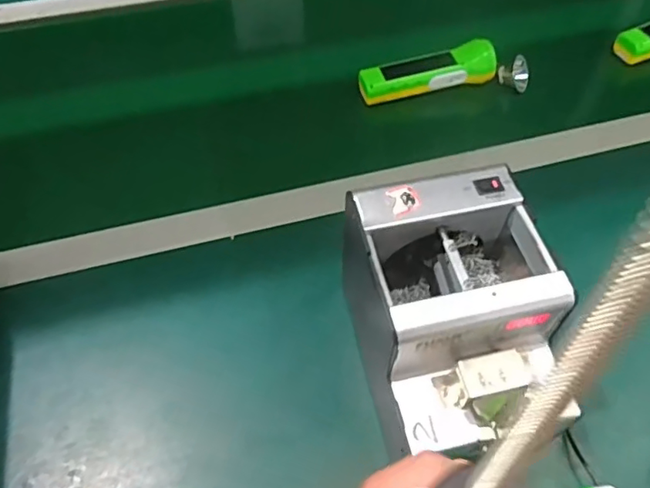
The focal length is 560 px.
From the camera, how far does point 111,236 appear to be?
54.6 centimetres

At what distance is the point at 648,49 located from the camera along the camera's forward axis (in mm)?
716

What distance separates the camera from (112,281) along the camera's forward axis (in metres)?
0.524

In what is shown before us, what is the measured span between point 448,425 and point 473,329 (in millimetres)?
71

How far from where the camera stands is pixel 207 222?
566 mm

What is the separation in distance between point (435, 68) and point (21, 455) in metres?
0.576

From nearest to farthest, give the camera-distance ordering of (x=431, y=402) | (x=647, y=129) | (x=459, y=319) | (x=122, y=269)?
(x=459, y=319) < (x=431, y=402) < (x=122, y=269) < (x=647, y=129)

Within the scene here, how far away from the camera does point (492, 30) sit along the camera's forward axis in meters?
0.988

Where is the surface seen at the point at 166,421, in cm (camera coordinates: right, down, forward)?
(-12.6, 14.2, 45.9)

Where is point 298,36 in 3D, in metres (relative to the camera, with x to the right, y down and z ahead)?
(-0.046, -0.372, 0.997)

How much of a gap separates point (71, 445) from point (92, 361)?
69 mm

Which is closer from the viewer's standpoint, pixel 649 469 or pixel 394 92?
pixel 649 469

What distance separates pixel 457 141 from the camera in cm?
76.2

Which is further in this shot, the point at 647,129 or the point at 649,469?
the point at 647,129

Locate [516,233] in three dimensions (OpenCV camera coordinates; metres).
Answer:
(0.143, -0.008, 0.412)

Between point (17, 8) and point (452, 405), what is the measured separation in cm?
78.1

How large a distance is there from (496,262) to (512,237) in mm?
42

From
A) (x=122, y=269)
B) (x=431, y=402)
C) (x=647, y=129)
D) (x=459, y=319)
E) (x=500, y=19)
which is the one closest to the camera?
(x=459, y=319)

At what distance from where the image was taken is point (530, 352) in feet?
1.350

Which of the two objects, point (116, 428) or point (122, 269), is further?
point (122, 269)

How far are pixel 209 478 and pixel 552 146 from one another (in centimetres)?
48.1

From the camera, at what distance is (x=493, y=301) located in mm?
358

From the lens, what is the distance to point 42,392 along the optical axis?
47.8 cm
